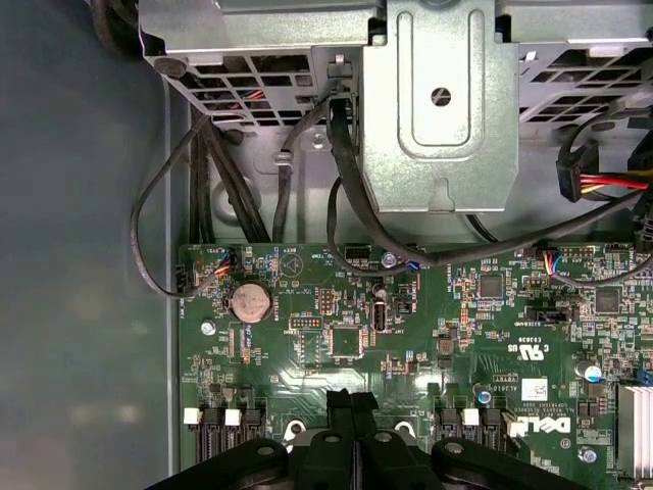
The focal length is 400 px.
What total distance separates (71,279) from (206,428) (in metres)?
0.108

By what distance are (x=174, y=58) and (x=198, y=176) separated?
9.5cm

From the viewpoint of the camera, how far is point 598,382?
0.663 feet

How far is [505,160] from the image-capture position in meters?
0.124

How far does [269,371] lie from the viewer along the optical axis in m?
0.211

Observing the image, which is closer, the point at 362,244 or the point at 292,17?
the point at 292,17

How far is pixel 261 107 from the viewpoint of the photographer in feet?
0.611

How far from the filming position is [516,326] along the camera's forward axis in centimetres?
20.4

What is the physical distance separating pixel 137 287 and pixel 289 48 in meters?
0.119

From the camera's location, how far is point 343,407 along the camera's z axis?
0.136 metres

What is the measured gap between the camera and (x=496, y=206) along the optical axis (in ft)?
0.409

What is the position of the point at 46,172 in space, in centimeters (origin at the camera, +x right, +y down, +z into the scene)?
(-8.7, -2.4, 12.4)

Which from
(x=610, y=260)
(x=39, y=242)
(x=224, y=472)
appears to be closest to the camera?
(x=224, y=472)

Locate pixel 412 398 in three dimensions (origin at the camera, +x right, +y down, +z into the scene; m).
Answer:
(0.044, 0.076, 0.207)

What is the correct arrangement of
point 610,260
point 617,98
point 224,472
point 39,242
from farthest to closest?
point 610,260 > point 617,98 > point 39,242 > point 224,472

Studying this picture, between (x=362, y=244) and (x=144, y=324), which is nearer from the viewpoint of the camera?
(x=144, y=324)

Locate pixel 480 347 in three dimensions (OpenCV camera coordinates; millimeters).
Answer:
(78, 50, 205)

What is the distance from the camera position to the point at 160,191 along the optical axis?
0.197 m

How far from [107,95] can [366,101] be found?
10.3cm

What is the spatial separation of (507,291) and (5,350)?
0.204m

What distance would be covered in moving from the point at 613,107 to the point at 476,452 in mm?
164

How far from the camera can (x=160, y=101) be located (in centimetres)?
19.9

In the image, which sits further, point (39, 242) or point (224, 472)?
point (39, 242)
